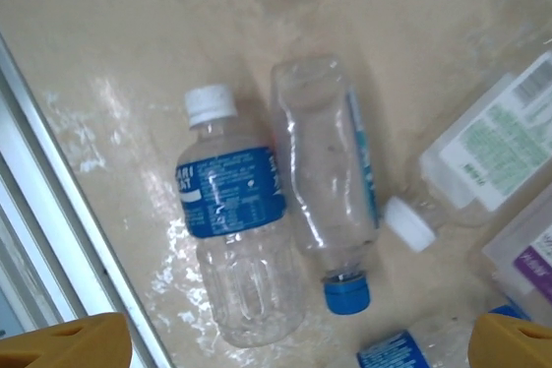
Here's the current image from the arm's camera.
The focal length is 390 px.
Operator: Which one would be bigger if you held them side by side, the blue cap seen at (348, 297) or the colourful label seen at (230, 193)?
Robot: the colourful label
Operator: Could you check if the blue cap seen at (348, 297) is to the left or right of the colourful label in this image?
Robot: right
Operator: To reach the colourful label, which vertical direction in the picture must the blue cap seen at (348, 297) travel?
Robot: up
